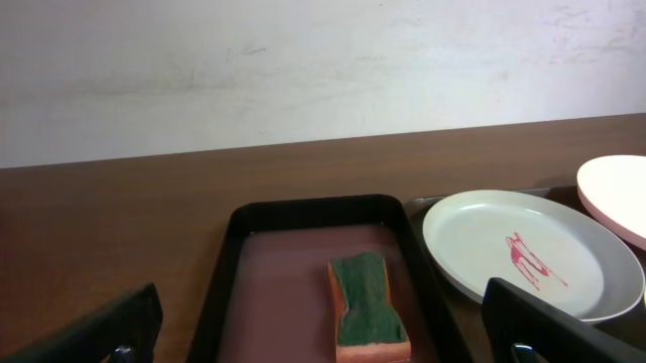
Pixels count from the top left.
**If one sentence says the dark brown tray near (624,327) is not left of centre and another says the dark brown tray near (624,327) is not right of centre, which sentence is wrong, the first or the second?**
the second

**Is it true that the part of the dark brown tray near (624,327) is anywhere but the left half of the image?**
yes

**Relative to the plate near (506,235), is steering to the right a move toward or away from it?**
toward

